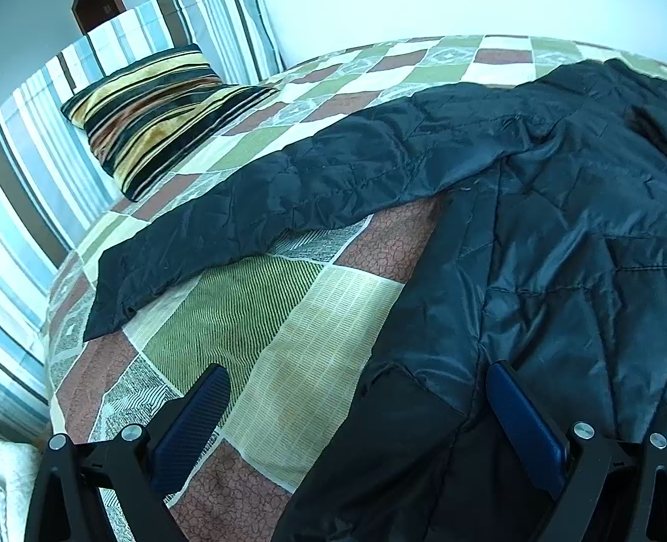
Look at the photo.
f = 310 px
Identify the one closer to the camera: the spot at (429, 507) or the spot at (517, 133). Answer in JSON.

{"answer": "spot at (429, 507)"}

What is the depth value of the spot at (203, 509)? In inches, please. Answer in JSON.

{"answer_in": 3.9}

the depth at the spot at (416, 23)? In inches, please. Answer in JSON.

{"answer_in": 22.8}

